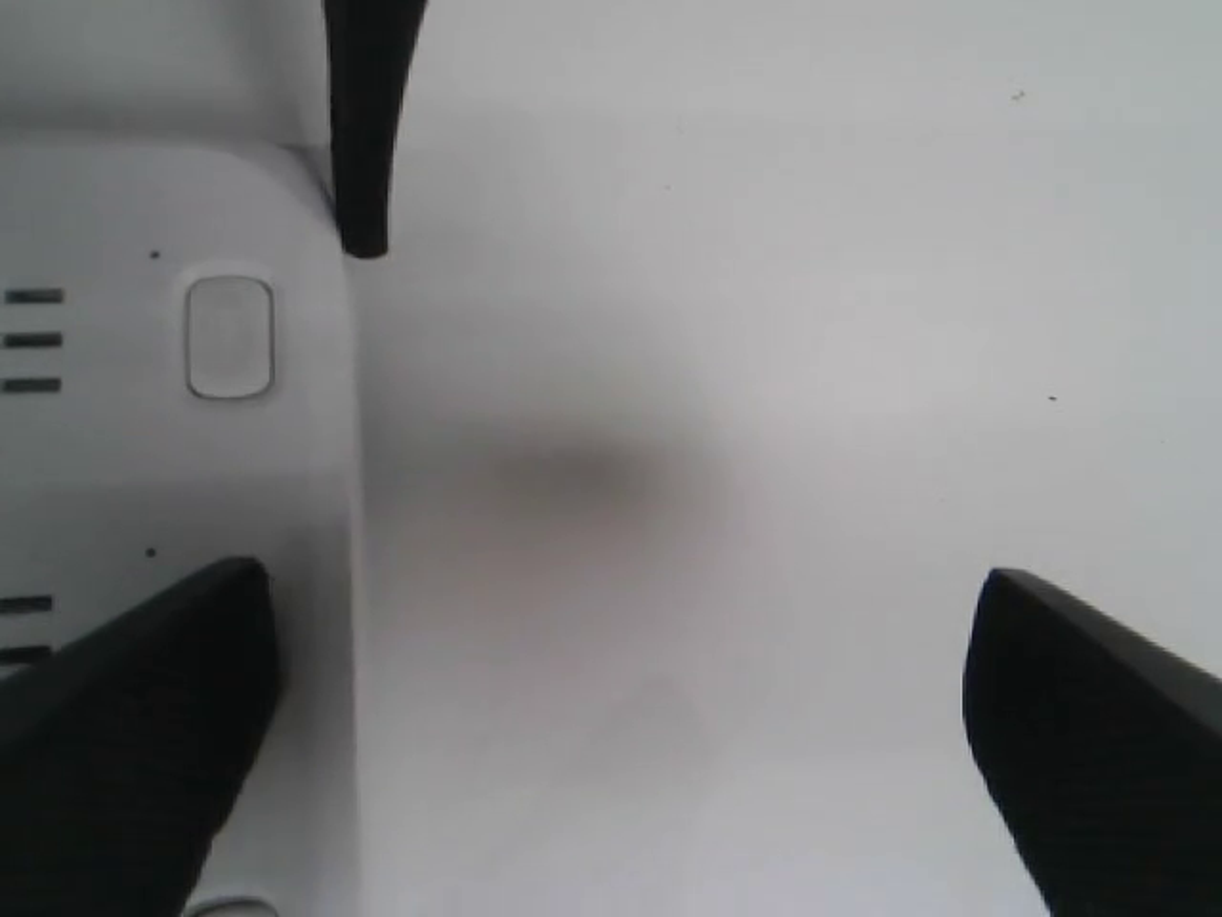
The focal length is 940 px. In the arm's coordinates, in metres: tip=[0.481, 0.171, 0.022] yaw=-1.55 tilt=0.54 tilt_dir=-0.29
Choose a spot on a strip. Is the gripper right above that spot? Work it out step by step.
Strip: at (117, 232)
Going straight down, the gripper lands at: (568, 652)
Offset right in the picture ≈ -0.069 m
Offset up in the picture ≈ 0.060 m
Picture right, in the arm's axes = (cos(yaw), sin(yaw)) = (cos(-1.55), sin(-1.55)) = (0.021, -1.000)
Picture up, in the arm's axes = (-sin(yaw), cos(yaw)) = (1.000, 0.021)
Move = offset right × picture right + offset up × picture up = -0.069 × (0.021, -1.000) + 0.060 × (1.000, 0.021) = (0.059, 0.070) m
Target = tip + move = (0.481, 0.171) + (0.059, 0.070) = (0.540, 0.241) m
Distance to move = √(0.059² + 0.070²) = 0.092 m
Lined up (within 0.02 m)? 0.092 ≥ 0.02, so no
